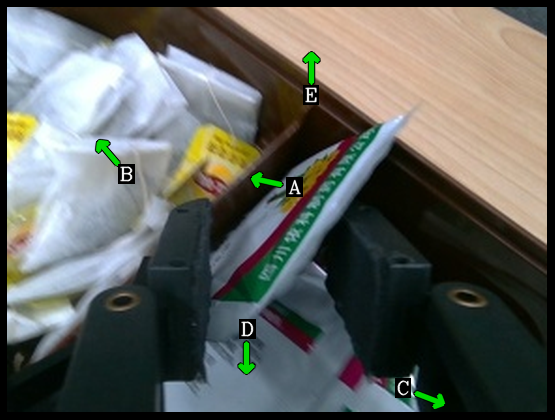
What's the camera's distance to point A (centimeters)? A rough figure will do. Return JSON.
{"value_cm": 11}

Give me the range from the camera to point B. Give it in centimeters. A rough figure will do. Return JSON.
{"value_cm": 12}

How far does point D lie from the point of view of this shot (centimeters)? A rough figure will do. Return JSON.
{"value_cm": 11}

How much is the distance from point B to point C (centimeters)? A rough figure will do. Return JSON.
{"value_cm": 10}

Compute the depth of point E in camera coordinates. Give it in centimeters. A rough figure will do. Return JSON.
{"value_cm": 21}

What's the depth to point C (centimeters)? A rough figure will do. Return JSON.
{"value_cm": 7}

